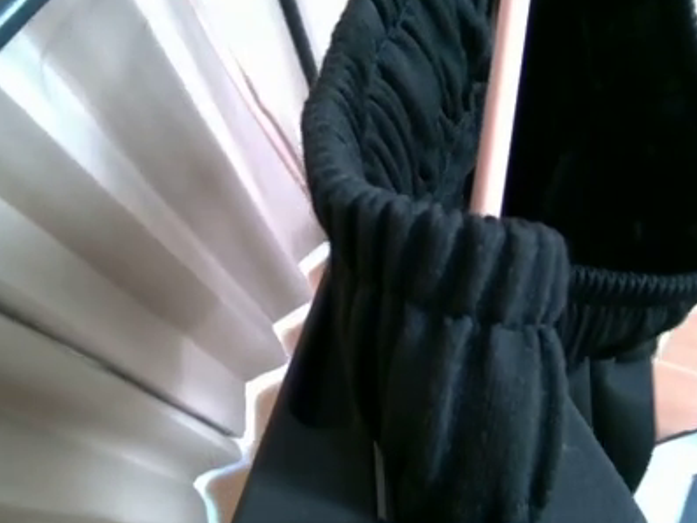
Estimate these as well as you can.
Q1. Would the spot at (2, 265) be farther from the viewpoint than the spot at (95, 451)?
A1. No.

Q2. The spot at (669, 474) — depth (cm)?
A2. Approx. 98.1 centimetres.

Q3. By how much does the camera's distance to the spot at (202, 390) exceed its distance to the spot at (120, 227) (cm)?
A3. Approx. 37.8 centimetres.

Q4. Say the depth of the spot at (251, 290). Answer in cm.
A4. Approx. 140.6 centimetres.

